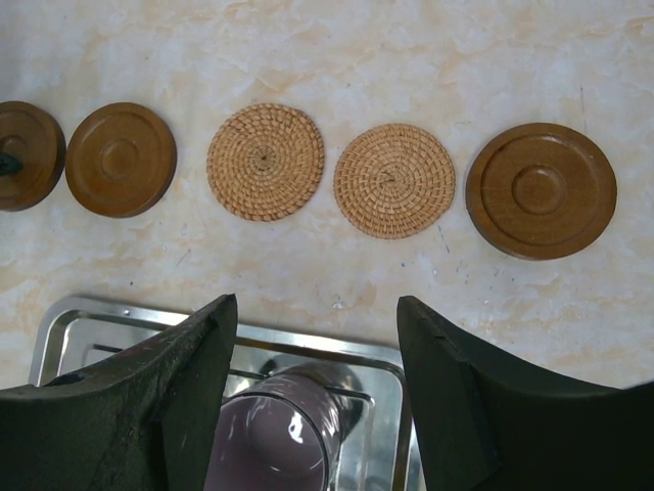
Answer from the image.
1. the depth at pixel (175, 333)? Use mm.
About 102 millimetres
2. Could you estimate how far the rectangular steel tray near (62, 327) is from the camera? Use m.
About 0.36 metres
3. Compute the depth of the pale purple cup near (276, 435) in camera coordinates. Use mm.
About 325 millimetres
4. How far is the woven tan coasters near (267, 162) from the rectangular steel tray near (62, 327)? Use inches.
About 10 inches
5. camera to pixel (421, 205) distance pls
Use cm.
About 33 centimetres
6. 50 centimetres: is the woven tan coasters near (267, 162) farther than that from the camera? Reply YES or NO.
NO
